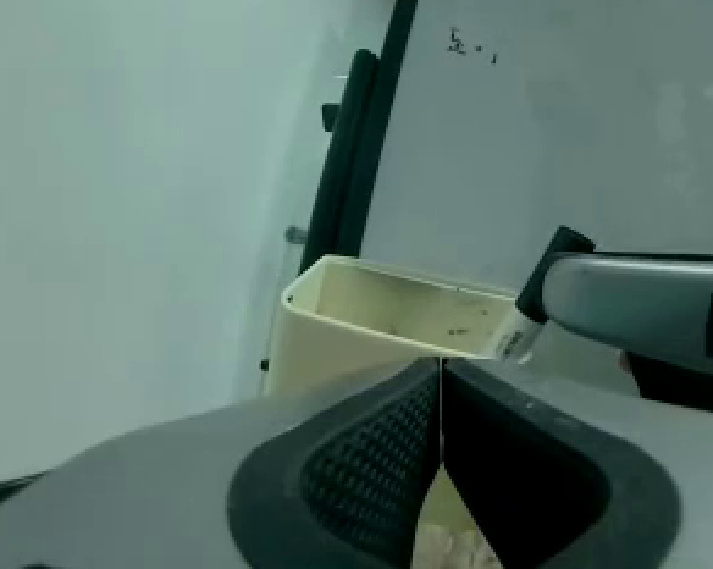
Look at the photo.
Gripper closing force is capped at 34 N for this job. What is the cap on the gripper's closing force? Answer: 34 N
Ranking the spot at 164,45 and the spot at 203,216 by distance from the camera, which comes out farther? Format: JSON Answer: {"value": "spot at 203,216"}
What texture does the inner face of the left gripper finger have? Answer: A grid of small raised bumps.
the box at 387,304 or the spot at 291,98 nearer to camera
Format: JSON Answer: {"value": "box at 387,304"}
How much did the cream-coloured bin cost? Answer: The photo can't tell that.
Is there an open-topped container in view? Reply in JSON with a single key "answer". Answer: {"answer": "yes"}
